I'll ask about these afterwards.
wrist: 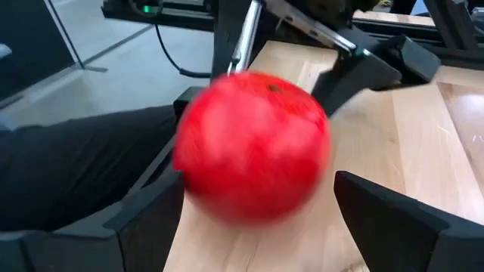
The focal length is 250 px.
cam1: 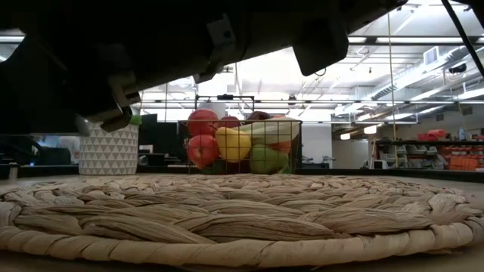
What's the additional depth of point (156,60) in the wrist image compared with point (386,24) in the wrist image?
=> 65.3 inches, approximately.
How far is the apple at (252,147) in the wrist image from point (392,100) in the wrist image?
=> Just about 7.8 inches.
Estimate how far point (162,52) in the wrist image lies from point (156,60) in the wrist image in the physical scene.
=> Estimated: 6.0 inches.
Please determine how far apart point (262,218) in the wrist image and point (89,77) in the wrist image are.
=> Just about 82.0 inches.
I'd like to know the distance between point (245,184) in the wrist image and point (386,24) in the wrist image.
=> It's about 12.8 inches.
